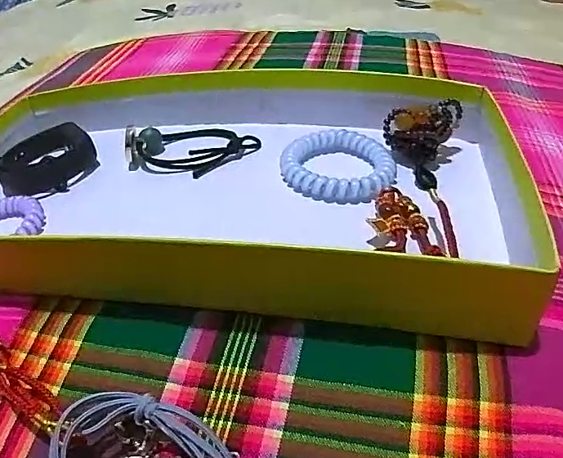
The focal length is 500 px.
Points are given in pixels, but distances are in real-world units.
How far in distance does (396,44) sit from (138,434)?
0.383m

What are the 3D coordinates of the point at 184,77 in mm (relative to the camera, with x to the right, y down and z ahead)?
(-53, -90, 280)

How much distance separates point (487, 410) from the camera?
13.5 centimetres

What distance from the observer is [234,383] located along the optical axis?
5.84 inches

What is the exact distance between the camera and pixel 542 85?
1.143 feet

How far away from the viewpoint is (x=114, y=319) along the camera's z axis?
0.565ft

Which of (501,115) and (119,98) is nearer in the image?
(501,115)

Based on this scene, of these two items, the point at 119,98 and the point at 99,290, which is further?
the point at 119,98

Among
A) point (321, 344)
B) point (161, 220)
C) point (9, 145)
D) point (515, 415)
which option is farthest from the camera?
point (9, 145)

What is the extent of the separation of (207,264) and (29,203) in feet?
0.404

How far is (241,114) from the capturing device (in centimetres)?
28.5

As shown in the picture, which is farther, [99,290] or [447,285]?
[99,290]

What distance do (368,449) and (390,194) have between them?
0.362ft

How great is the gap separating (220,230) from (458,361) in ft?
0.350

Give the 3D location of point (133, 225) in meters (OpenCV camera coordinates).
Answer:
(-0.064, -0.003, 0.214)

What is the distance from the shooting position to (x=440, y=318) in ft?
0.495

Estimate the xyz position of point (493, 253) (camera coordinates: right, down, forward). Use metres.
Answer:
(0.085, 0.006, 0.190)

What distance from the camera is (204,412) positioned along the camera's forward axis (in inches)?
5.51

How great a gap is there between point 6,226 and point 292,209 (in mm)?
141

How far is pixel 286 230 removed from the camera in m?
0.203

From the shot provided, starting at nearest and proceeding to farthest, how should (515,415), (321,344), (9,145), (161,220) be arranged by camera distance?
1. (515,415)
2. (321,344)
3. (161,220)
4. (9,145)

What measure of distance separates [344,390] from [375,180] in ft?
0.332

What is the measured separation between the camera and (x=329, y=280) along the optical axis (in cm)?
15.0
